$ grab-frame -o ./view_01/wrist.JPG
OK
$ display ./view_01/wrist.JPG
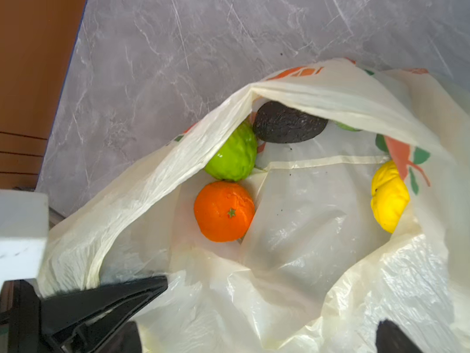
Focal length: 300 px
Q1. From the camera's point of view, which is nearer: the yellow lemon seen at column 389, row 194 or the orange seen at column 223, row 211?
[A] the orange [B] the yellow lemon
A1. B

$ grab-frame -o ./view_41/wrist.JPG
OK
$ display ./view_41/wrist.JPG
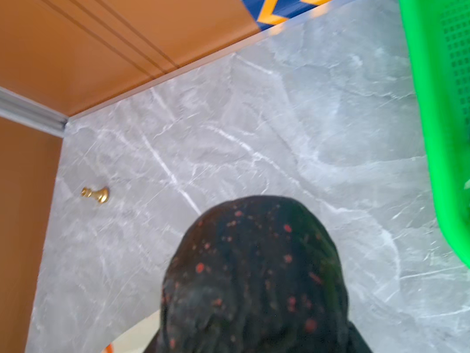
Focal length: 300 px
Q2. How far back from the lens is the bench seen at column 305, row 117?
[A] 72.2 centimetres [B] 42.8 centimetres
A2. B

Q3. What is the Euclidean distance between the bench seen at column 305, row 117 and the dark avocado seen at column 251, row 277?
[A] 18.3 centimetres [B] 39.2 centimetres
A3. B

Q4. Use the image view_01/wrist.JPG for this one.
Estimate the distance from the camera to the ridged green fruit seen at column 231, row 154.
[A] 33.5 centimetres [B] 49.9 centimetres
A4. A

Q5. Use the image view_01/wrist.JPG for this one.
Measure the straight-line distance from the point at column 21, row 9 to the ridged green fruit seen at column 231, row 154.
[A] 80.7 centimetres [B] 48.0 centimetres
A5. B

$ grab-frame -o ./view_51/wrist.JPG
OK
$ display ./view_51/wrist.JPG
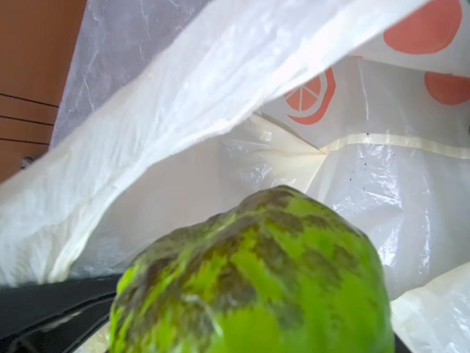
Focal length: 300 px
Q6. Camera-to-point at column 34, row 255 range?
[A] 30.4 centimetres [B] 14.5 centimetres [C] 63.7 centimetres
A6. B

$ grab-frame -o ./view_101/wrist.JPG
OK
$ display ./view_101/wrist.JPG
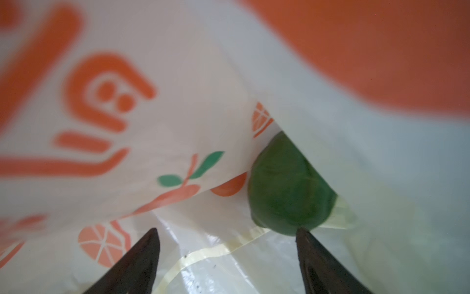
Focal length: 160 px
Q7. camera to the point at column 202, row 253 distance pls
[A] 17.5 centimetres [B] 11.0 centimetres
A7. A

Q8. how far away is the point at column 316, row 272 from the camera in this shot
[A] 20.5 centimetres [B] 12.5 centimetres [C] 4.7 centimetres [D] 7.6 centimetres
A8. D

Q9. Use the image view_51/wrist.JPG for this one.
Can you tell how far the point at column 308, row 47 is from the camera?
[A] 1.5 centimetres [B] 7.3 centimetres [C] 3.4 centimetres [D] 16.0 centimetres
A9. B

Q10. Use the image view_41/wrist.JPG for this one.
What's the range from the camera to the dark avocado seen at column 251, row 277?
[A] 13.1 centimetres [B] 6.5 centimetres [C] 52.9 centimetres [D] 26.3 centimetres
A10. B

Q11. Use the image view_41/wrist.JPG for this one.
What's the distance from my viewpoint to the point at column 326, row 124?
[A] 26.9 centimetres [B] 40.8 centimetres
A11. B

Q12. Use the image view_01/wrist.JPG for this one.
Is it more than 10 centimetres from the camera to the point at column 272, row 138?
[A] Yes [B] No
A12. A

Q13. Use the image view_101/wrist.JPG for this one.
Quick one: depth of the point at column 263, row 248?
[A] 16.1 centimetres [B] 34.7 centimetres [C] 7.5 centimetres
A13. A

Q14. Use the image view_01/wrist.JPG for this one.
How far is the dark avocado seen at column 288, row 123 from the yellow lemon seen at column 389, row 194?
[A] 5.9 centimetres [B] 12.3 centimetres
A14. B

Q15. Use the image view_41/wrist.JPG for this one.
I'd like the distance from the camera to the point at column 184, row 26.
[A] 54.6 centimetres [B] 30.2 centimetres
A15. A

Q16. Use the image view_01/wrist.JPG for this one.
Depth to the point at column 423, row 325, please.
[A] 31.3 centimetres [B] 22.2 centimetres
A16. B

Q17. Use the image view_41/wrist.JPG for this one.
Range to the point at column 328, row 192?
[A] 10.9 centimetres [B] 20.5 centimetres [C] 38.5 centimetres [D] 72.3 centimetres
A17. C

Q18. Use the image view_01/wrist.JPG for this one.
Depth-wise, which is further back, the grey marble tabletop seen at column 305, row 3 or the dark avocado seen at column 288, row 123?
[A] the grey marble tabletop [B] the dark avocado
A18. A

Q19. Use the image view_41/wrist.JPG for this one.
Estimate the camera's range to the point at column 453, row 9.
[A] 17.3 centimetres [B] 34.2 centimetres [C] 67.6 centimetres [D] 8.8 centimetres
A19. B

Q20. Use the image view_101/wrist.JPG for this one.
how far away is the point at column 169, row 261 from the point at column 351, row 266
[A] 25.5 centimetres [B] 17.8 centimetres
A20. B

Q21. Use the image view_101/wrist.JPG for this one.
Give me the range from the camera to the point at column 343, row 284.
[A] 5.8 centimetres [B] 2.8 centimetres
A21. A

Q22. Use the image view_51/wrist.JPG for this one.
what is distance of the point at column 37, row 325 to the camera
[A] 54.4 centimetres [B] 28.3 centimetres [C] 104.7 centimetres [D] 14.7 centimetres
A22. D

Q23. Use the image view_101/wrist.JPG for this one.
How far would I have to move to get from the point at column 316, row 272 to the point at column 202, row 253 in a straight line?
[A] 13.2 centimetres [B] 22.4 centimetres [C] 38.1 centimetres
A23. A

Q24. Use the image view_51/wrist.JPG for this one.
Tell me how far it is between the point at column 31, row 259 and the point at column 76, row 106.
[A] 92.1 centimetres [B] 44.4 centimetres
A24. B

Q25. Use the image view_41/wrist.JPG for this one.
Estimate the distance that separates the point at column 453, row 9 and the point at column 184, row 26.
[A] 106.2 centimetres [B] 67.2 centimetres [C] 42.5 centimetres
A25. C

